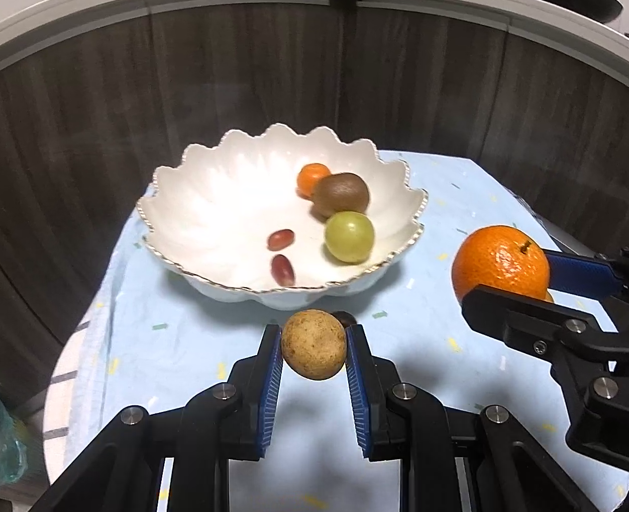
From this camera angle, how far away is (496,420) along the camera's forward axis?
62 mm

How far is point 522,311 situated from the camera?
85 mm

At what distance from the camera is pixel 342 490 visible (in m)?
0.16

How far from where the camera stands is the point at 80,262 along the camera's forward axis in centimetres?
46.5

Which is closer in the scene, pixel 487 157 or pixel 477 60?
pixel 477 60

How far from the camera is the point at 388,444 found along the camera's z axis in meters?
0.07

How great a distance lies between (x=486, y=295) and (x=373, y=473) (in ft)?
0.48

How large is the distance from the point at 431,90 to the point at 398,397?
2.025 feet

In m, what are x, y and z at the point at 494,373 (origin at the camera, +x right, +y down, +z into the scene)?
(0.152, 0.100, 0.215)

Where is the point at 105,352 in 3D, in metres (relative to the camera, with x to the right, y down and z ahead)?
(-0.179, 0.083, 0.211)

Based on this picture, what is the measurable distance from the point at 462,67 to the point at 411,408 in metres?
0.60

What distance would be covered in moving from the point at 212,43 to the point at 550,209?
2.239 ft

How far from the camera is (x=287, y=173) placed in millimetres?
396

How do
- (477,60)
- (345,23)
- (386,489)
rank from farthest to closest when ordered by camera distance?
(345,23), (477,60), (386,489)

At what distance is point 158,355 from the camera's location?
0.22 meters

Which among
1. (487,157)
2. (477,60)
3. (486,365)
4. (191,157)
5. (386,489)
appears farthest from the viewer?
(487,157)

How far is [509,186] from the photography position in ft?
1.63

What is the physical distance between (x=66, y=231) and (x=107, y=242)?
0.300 feet

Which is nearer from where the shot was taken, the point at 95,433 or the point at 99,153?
the point at 95,433

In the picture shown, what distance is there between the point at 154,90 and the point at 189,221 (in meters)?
0.28

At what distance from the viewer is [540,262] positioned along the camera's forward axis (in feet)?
0.33

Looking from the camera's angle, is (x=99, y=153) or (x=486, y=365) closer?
(x=486, y=365)

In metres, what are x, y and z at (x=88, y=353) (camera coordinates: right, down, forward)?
(-0.200, 0.087, 0.209)
